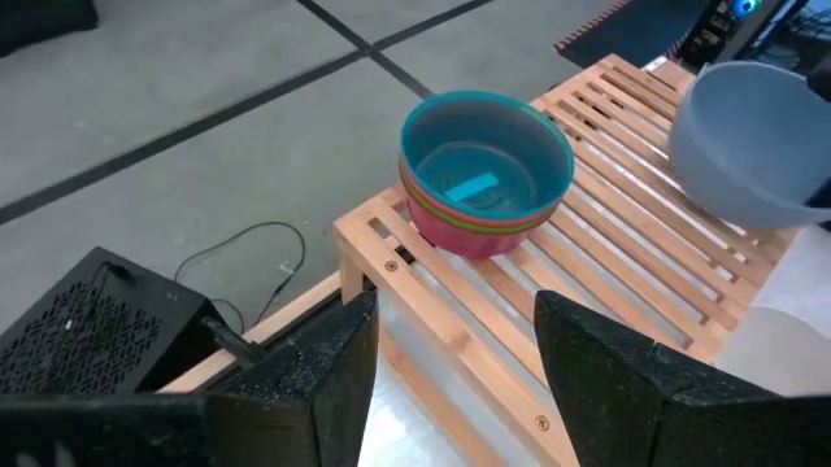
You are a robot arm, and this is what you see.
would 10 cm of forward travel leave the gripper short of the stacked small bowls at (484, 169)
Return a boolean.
True

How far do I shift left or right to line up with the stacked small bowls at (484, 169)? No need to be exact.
For the fingers to line up with the stacked small bowls at (484, 169), the hand should shift 4 cm right.

